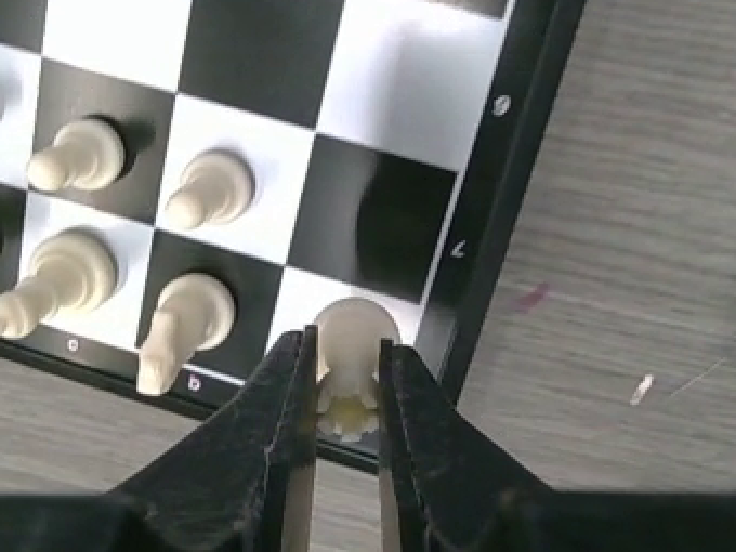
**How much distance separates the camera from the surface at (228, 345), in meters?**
0.20 m

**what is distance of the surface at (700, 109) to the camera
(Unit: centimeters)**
18 cm

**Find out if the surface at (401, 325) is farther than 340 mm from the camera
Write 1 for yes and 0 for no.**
0

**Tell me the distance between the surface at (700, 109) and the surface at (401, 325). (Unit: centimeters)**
8 cm

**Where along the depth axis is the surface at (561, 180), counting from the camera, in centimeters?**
19 cm

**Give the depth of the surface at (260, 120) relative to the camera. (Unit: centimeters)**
18 cm

